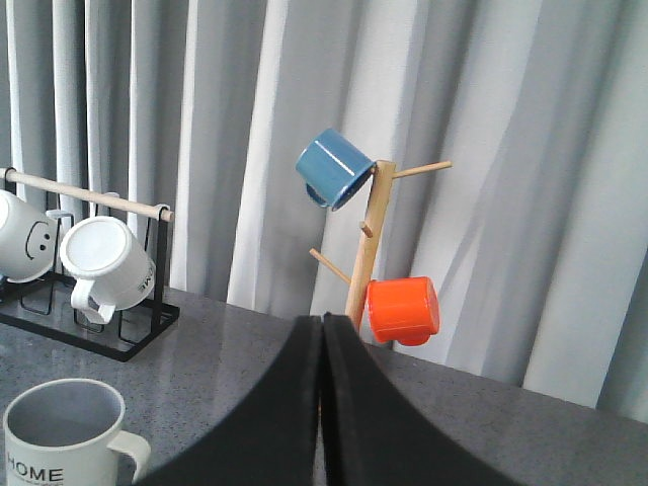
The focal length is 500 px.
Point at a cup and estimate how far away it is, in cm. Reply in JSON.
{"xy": [111, 267], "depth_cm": 54.3}
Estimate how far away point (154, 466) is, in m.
0.469
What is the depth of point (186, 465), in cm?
6.1
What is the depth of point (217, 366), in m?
0.629
